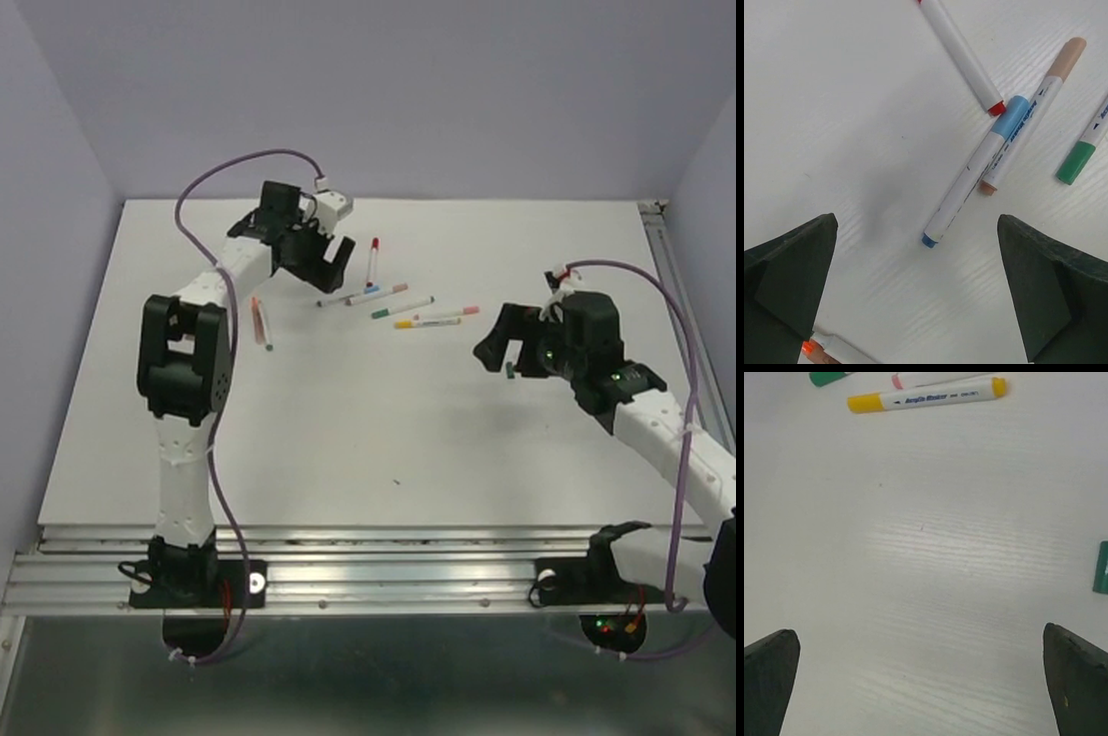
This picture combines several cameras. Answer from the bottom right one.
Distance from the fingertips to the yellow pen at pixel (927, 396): 20.6 cm.
